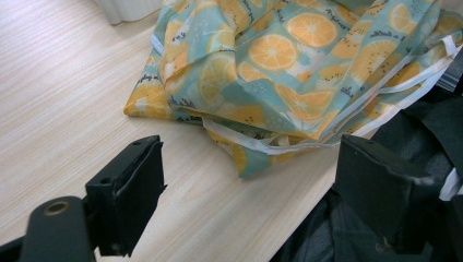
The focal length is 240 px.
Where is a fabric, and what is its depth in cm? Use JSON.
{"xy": [288, 73], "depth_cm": 22.0}
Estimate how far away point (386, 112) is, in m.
0.19
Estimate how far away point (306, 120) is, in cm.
15.8
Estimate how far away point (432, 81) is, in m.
0.20
